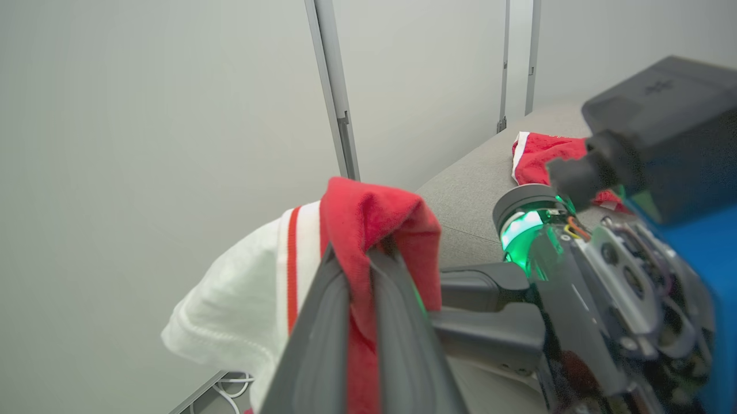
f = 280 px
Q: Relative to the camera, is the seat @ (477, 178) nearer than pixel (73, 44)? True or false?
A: False
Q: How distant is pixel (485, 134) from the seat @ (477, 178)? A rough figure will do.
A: 0.95 meters
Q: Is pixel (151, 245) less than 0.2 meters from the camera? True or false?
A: False
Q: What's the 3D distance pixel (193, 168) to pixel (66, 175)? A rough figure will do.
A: 0.16 meters
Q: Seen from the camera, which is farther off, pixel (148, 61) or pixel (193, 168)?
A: Pixel (193, 168)
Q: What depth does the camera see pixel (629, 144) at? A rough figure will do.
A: 0.06 meters
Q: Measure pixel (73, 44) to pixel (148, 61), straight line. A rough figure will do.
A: 0.09 meters
